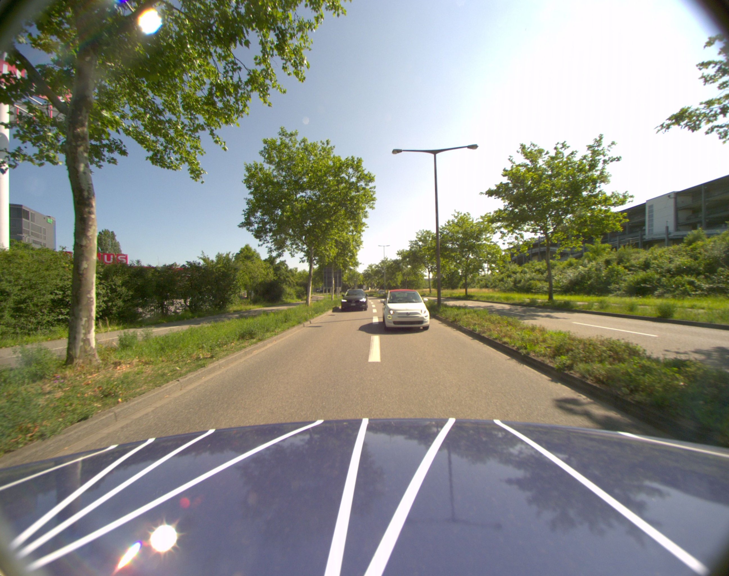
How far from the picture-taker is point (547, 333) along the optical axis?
8567mm

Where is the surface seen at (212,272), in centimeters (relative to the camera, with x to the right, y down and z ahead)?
(-1138, -136, 1898)

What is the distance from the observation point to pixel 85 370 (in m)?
4.47

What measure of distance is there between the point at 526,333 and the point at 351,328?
21.0 ft

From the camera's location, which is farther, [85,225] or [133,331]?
[133,331]

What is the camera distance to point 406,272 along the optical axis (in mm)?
66446

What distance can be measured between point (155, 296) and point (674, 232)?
267ft

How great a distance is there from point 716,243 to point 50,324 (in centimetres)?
4319

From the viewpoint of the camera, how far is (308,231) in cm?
1604

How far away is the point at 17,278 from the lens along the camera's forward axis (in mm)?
8496

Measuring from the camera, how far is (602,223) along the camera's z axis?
17.0 m

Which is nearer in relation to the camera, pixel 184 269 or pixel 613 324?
pixel 613 324

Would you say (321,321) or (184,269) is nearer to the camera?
(321,321)

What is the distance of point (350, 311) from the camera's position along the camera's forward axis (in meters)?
19.5

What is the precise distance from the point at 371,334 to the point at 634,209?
304 feet

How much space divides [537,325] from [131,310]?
18681 mm

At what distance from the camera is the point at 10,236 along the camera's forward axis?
2180 centimetres

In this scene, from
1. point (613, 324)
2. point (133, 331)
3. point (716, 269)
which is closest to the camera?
point (613, 324)

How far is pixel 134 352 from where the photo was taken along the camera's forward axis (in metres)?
6.86

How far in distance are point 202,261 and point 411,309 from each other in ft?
63.4

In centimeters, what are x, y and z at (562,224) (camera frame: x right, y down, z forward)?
(1429, -480, 1864)

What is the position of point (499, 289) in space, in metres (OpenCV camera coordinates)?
(27.42, -0.30, 52.48)

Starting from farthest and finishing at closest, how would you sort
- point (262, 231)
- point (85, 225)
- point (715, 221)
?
point (715, 221) → point (262, 231) → point (85, 225)
